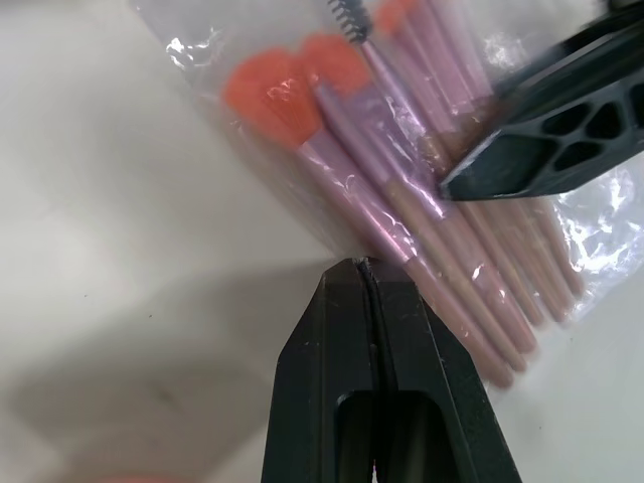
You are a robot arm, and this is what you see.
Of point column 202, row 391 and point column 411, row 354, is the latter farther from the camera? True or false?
False.
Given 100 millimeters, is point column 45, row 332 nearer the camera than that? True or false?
True.
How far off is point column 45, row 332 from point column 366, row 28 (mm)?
98 millimeters.
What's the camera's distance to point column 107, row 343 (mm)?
79 millimeters.
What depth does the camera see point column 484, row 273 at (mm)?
105 millimeters.
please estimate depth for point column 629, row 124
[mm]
90 millimeters.
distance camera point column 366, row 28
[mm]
97 millimeters.
